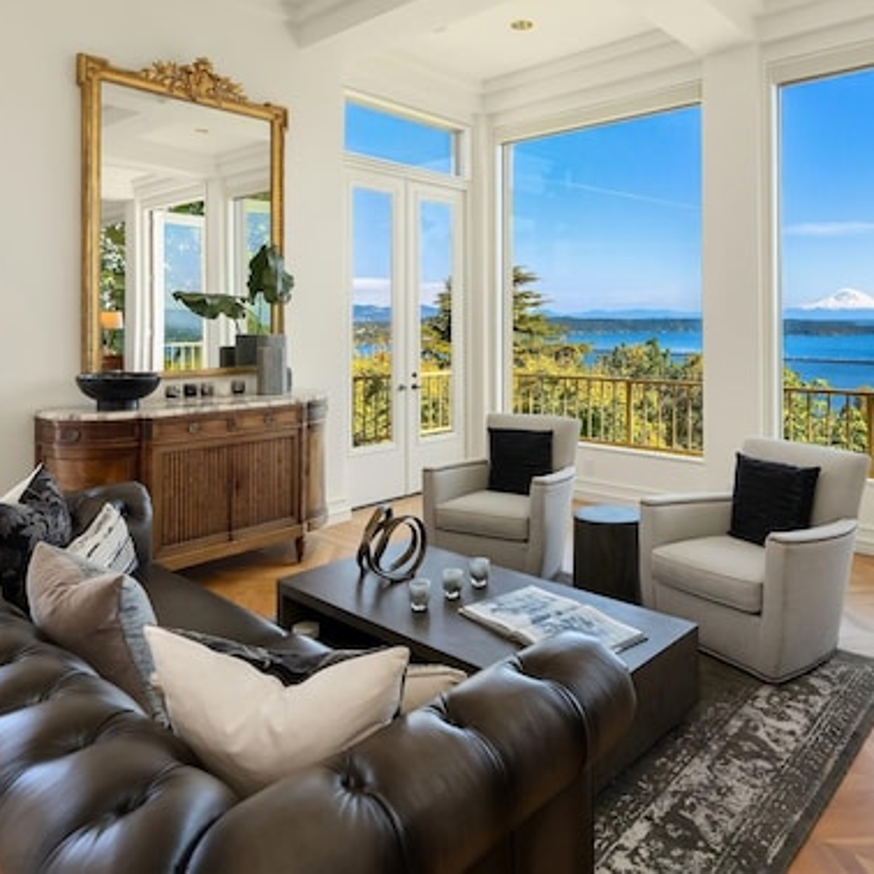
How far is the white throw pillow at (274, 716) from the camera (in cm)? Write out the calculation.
Edges: (151, 679), (402, 701)
Physical span: about 36.0 cm
Apparent span = sqrt((402 - 151)^2 + (701 - 679)^2) = 252 px
Focal length: about 730 px
Depth = focal length * physical span / apparent span = 730 * 36.0 / 252 = 104.3 cm
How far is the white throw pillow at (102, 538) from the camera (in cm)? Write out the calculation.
Edges: (118, 503), (73, 555)
Physical span: about 21.4 cm
Apparent span = sqrt((118 - 73)^2 + (555 - 503)^2) = 69 px
Depth = focal length * physical span / apparent span = 730 * 21.4 / 69 = 226.4 cm
